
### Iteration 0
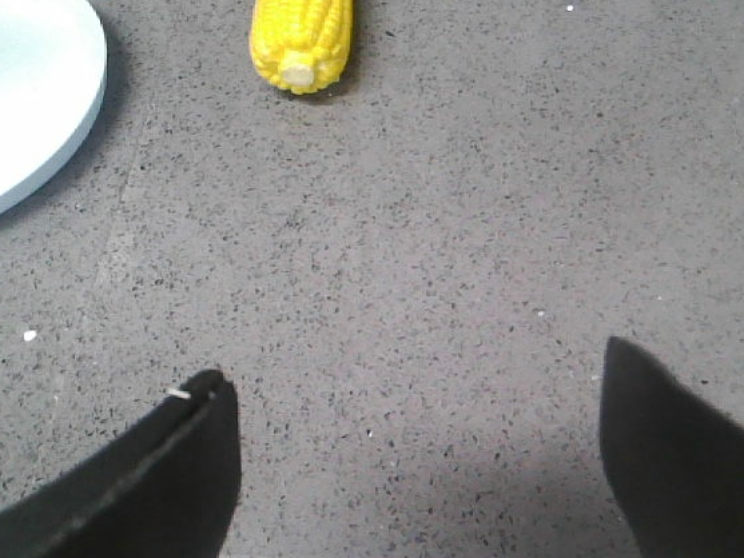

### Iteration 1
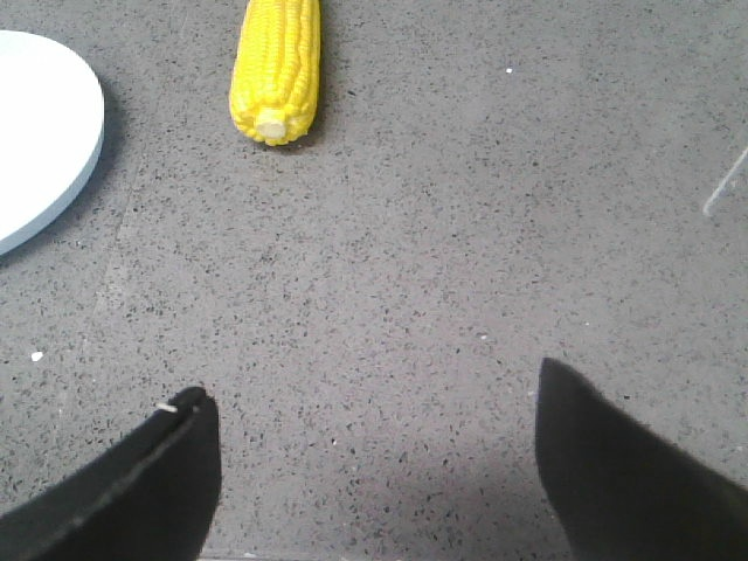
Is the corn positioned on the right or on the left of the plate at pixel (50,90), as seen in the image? right
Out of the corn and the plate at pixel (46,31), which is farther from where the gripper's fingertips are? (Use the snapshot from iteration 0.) plate
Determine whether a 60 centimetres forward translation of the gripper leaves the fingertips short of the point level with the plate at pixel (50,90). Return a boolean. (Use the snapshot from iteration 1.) false
